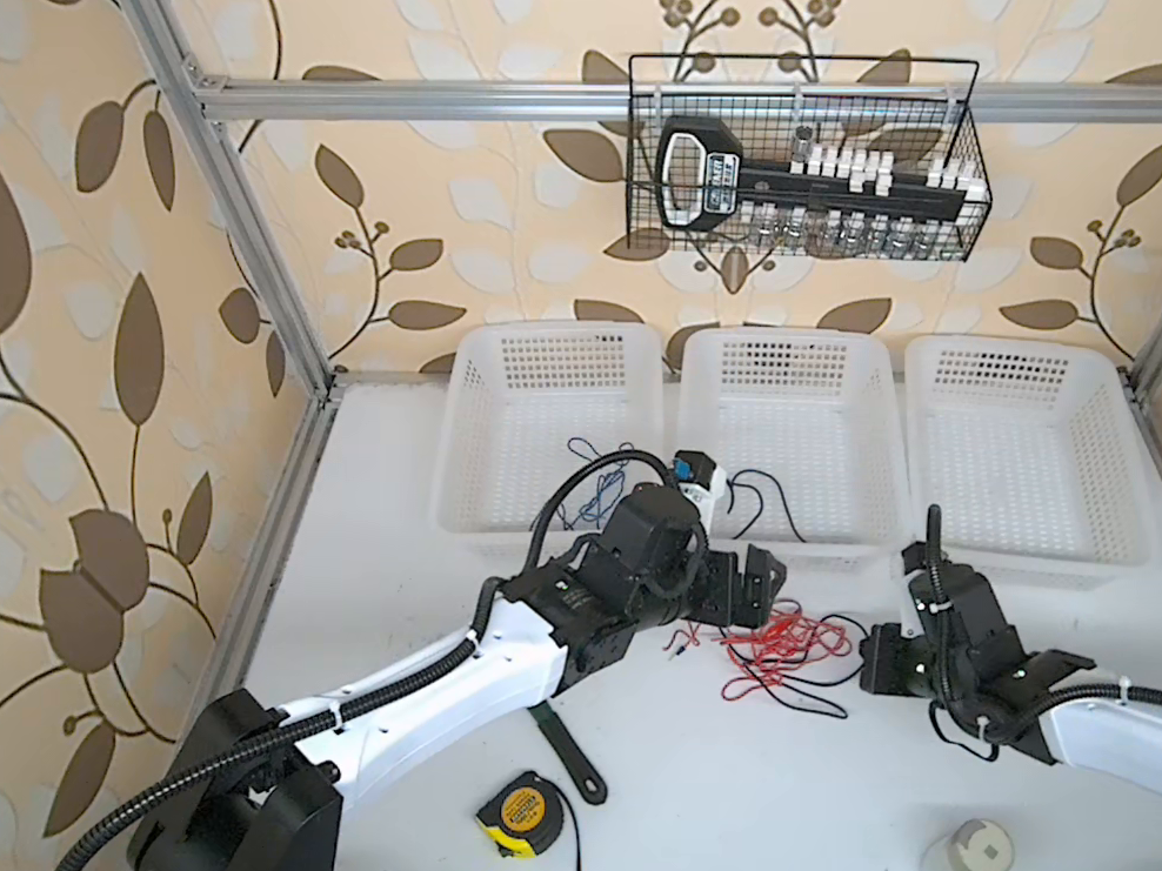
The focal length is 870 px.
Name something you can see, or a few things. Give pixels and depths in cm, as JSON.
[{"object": "back black wire basket", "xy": [728, 153], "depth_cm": 83.2}, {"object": "black socket set rail", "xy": [706, 178], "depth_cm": 85.4}, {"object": "yellow black tape measure", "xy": [528, 813], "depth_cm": 81.9}]
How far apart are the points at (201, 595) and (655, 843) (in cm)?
58.4
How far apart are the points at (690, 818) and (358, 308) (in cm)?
79.3
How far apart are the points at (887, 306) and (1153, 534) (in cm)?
43.9
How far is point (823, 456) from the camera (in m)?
1.132
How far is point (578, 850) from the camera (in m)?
0.829
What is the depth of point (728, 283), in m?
1.136
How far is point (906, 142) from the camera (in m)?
0.954
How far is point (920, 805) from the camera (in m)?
0.850
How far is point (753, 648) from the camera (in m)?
0.941
